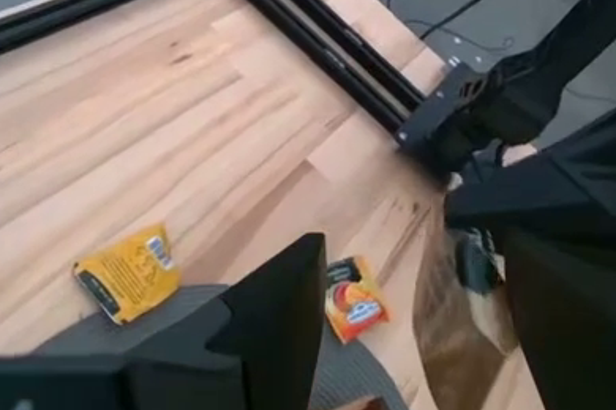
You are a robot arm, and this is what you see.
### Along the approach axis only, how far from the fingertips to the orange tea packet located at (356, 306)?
30.9 cm

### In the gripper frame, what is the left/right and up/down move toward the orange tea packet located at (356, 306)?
left: 2.6 cm, down: 22.7 cm

